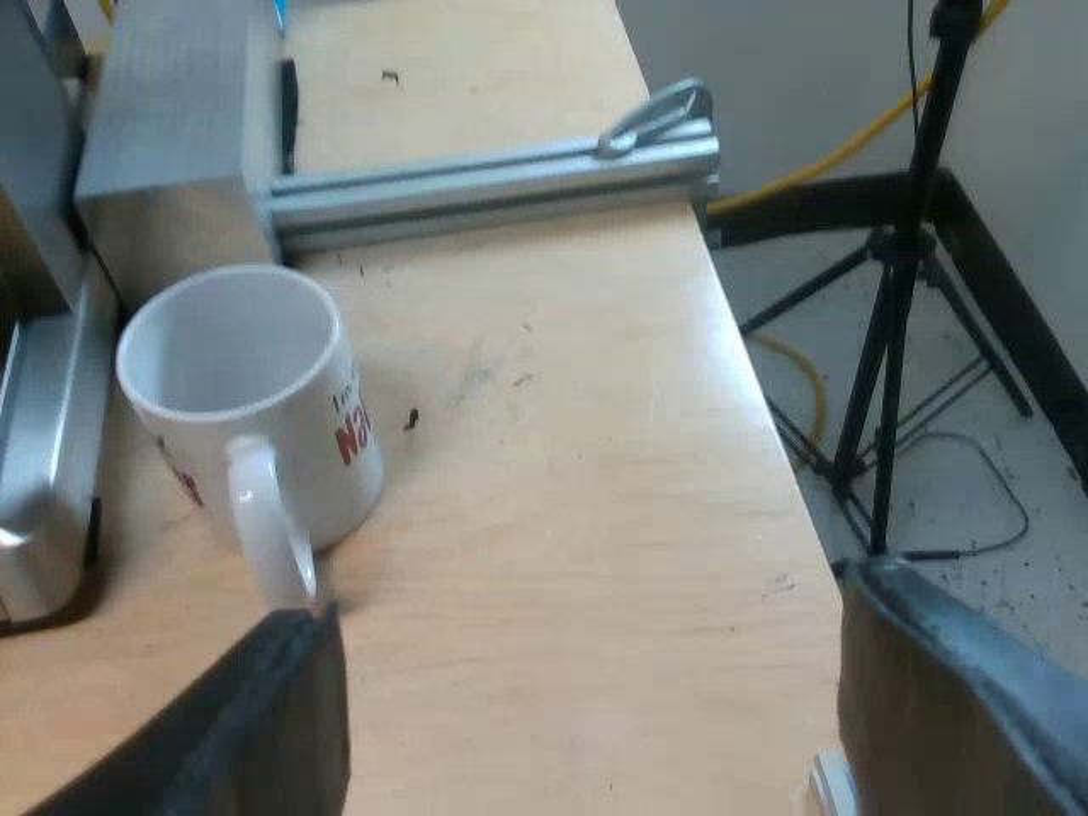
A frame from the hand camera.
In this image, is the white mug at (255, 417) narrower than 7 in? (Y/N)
Y
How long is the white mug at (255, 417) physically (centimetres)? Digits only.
12
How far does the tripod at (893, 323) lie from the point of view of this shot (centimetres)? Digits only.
109
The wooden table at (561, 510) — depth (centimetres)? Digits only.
44
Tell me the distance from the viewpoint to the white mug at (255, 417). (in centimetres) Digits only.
37
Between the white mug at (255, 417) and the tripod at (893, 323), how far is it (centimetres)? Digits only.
86
